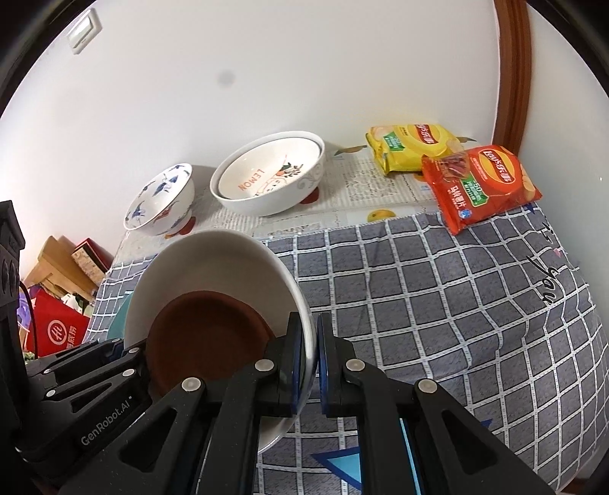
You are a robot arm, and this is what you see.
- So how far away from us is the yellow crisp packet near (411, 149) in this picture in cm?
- About 32.0 centimetres.
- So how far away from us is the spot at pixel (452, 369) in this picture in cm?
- About 17.2 centimetres.
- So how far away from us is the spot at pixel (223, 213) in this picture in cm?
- About 40.8 centimetres.
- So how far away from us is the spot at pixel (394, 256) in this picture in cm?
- About 27.3 centimetres.
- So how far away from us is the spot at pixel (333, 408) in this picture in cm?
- About 6.3 centimetres.
